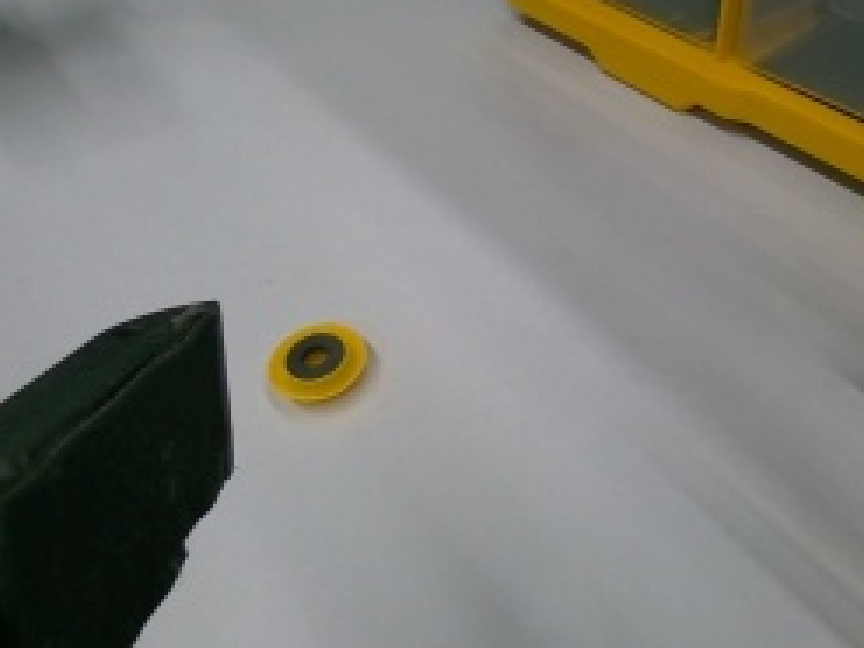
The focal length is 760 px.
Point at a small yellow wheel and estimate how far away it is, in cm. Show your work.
Pixel: (320, 359)
Edges: (271, 362), (365, 362)
Size in pixels = 365 − 271 = 94 px
True size ≈ 3.0 cm
Depth = focal length × true size / size in pixels = 760 × 3.0 / 94 = 24.3 cm
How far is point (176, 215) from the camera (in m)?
0.294
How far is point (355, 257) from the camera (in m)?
0.271
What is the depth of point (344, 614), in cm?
18.1
